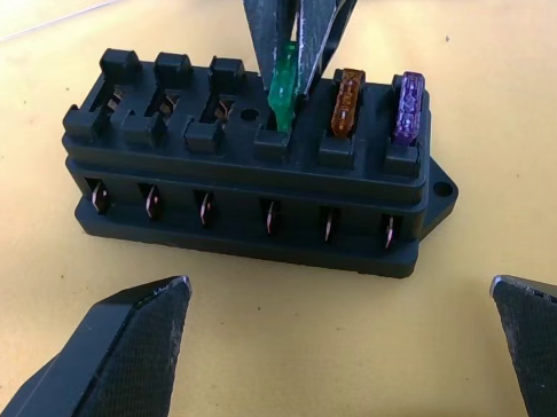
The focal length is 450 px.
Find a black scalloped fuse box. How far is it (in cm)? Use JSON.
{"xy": [255, 176], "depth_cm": 10.6}
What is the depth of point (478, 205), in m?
0.128
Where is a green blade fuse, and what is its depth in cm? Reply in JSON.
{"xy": [282, 85], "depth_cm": 9.8}
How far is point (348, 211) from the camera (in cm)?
10.7
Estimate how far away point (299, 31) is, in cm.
9.5
